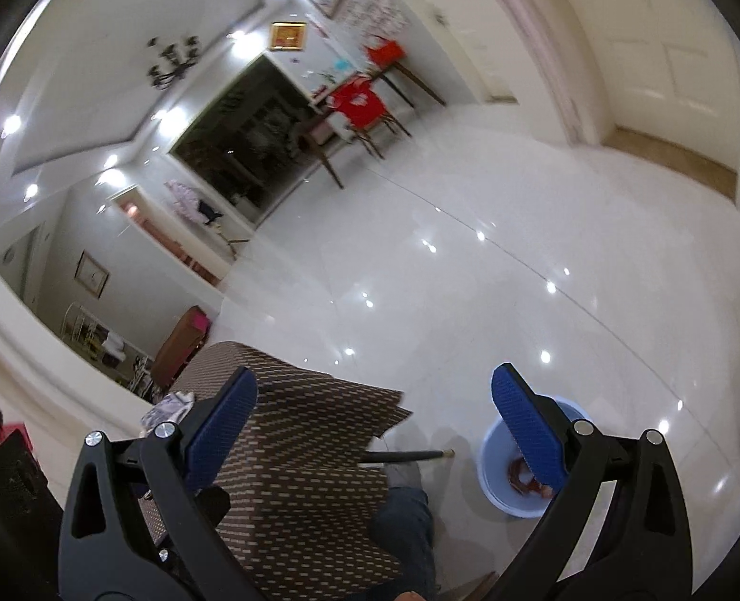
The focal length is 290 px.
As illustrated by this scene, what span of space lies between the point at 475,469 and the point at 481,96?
2721 mm

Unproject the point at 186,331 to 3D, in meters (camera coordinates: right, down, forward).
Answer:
(-2.089, 0.378, 2.863)

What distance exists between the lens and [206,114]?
3.458m

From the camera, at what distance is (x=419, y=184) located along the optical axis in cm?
186.6

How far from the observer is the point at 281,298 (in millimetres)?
2217

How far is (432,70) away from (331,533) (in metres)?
3.163

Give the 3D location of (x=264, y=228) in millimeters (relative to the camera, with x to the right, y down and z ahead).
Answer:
(-1588, -1070, 4129)

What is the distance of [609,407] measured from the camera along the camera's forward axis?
552 mm

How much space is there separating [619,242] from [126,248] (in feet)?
13.465

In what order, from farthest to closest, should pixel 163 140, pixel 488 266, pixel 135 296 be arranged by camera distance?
pixel 163 140 → pixel 135 296 → pixel 488 266

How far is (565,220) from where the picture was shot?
37.82 inches

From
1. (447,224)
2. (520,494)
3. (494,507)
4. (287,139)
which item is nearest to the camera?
(520,494)

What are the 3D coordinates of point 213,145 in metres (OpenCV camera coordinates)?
(-2.636, -2.557, 3.904)

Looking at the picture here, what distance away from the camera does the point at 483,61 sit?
1627 millimetres

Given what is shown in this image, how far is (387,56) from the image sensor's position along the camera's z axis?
7.279 feet

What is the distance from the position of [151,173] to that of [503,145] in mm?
4715

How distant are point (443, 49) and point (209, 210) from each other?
379.1 cm

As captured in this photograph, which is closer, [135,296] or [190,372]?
[190,372]

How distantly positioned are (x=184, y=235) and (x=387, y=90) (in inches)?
137.46

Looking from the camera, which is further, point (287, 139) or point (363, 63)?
point (287, 139)

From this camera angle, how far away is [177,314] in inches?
120.76

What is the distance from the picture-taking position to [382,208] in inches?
78.87

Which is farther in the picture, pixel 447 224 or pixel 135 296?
pixel 135 296
